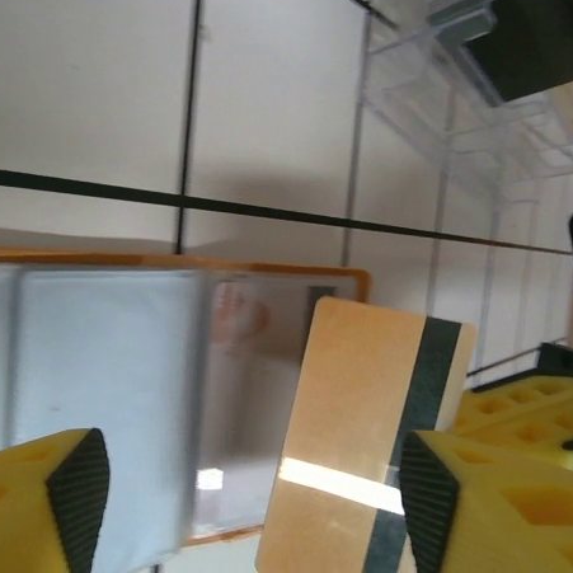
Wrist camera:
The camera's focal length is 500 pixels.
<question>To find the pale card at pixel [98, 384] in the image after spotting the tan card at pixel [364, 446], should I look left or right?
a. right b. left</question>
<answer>b.</answer>
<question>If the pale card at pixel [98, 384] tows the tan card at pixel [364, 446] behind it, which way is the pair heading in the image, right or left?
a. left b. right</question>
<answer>a.</answer>
